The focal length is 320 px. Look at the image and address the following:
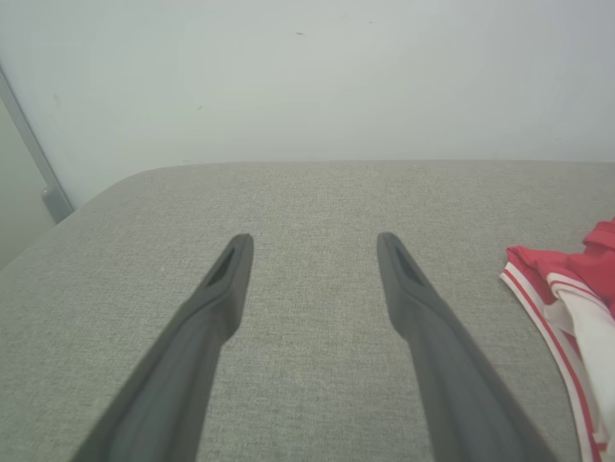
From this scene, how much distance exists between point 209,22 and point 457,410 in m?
0.65

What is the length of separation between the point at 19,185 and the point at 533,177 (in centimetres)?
98.1

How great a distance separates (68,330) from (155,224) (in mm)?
135

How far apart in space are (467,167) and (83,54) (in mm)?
715

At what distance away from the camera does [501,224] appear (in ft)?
0.95

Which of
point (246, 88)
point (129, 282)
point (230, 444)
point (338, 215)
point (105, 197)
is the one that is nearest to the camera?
point (230, 444)

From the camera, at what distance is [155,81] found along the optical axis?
0.60 meters

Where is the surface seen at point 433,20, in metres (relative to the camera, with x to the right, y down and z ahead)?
(0.204, -0.342, 0.476)

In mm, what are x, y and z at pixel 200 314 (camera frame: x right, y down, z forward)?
(-26, 20, 77)

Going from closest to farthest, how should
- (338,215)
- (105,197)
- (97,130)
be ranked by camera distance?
(338,215) < (105,197) < (97,130)

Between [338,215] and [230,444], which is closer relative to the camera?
[230,444]

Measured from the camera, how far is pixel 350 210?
1.089 feet

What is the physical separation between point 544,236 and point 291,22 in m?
0.49

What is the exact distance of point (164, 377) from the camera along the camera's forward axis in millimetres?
64

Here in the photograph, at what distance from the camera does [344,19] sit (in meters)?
0.50

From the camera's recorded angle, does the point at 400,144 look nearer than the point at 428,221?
No

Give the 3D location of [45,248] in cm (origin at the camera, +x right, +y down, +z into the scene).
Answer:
(-28.4, 1.8, 34.8)

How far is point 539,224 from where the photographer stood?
284 millimetres

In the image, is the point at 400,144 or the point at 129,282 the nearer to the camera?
the point at 129,282

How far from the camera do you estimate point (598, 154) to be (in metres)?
0.56

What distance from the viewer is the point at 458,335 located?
6.5 cm

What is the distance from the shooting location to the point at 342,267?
26.3 centimetres
